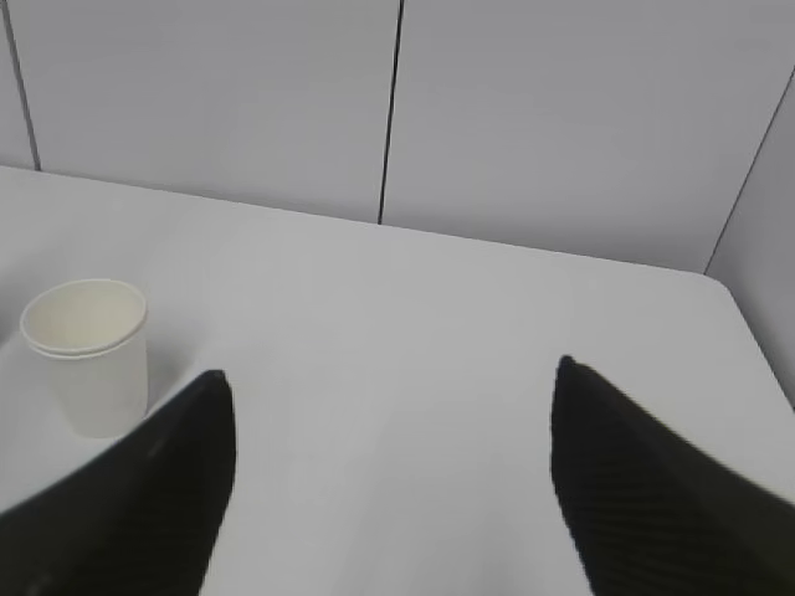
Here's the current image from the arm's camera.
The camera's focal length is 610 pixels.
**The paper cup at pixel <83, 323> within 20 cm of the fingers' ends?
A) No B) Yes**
A

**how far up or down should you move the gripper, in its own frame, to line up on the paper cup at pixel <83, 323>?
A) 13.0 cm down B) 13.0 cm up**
A

